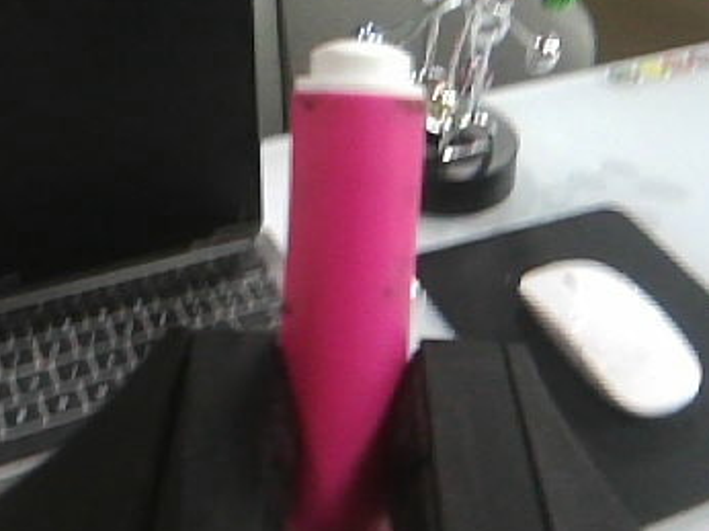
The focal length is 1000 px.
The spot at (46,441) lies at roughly 0.474 metres from the camera.
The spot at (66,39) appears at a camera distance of 0.498 metres.
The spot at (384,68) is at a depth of 0.102 metres.
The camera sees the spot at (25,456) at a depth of 0.467 metres.
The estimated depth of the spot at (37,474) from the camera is 0.086 metres.
